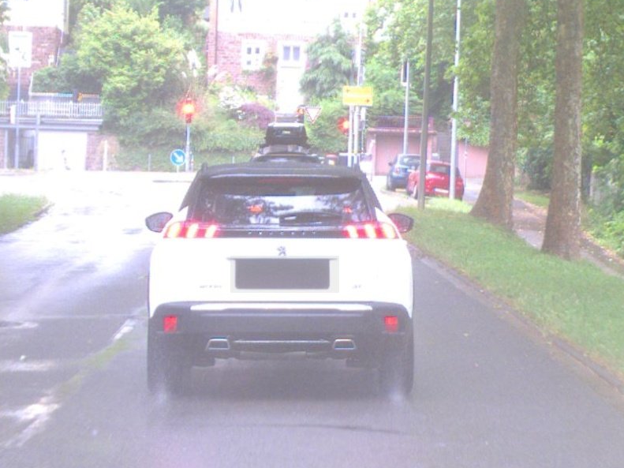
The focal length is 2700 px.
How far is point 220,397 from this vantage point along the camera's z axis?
1707 cm

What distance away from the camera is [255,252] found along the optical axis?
664 inches

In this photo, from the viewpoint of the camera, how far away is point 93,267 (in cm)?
1690

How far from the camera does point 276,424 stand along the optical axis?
16.8 meters

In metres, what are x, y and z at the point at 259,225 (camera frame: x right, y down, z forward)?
(-0.33, -0.06, 16.90)

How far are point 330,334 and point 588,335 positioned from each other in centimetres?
669

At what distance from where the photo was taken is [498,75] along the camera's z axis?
63039mm

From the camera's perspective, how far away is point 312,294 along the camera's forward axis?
55.3 feet

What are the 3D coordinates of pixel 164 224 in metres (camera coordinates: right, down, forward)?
(-1.05, -0.07, 19.29)

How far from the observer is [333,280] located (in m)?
16.9

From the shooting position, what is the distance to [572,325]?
24.8 metres

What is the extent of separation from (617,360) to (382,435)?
4423 millimetres

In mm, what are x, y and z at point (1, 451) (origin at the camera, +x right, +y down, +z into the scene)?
(-1628, 1131, 14236)

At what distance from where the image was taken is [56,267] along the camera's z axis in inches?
664
